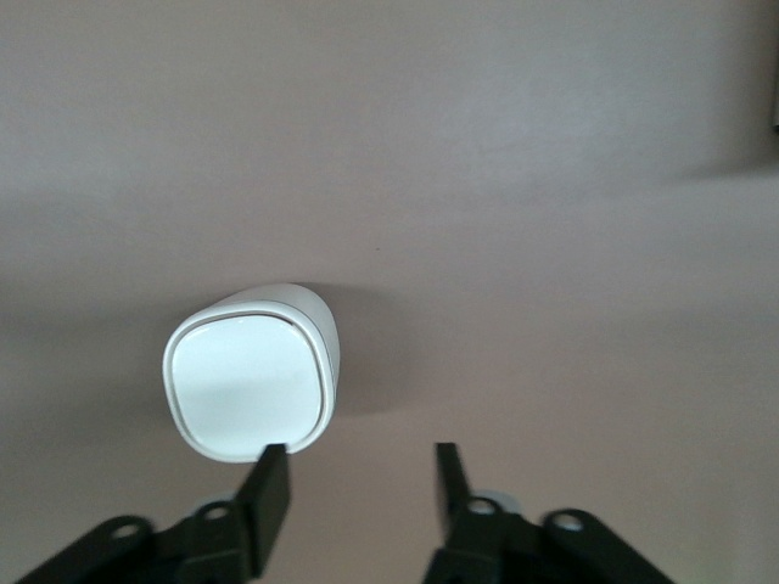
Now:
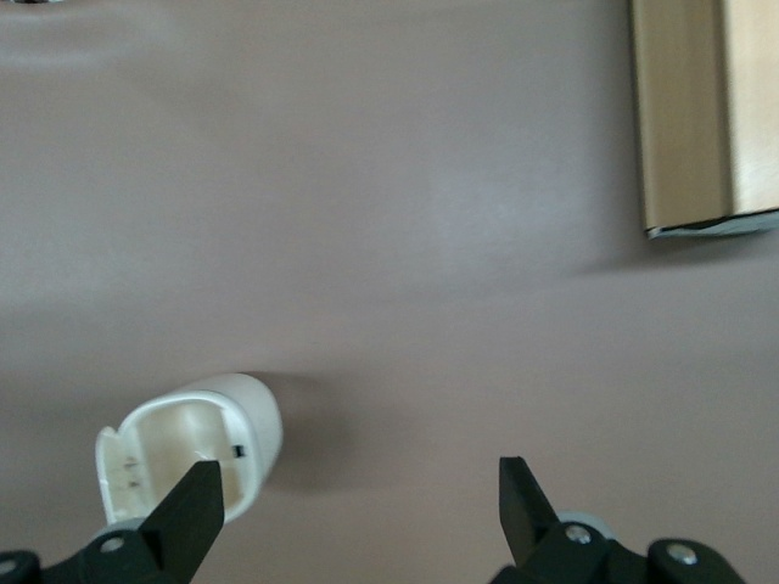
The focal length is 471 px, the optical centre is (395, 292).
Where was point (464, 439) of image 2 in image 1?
[541, 361]
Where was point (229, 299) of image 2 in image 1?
[278, 194]
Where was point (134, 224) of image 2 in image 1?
[157, 95]
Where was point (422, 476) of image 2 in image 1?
[492, 399]
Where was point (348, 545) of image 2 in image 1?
[408, 469]
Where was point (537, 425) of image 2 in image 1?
[621, 347]
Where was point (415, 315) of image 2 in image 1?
[498, 220]
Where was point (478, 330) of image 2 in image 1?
[569, 239]
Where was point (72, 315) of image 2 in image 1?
[84, 209]
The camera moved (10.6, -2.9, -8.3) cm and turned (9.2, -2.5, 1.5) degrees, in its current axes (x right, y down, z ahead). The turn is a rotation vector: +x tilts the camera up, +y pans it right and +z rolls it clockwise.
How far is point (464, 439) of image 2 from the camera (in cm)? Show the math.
Match in image 1: (541, 361)
Lens distortion: small
With the camera's turn undone = (541, 361) rotated by (-9.2, 2.5, -1.5) degrees = (573, 438)
Parallax in x = 573 - 464 = 109 px
Pixels from centre = 573 - 395 = 178 px
Depth = (focal length * move right - pixels from centre * move ahead) / parallax = (471 * 10.6 - 178 * (-8.3)) / 109 = (4992.6 - (-1477.4)) / 109 = 6470 / 109 = 59.4 cm
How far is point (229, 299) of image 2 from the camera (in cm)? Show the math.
Match in image 1: (278, 194)
Lens distortion: small
With the camera's turn undone = (278, 194) rotated by (-9.2, 2.5, -1.5) degrees = (300, 274)
Parallax in x = 300 - 229 = 71 px
Pixels from centre = 300 - 395 = -95 px
Depth = (focal length * move right - pixels from centre * move ahead) / parallax = (471 * 10.6 - (-95) * (-8.3)) / 71 = (4992.6 - 788.5) / 71 = 4204.1 / 71 = 59.2 cm
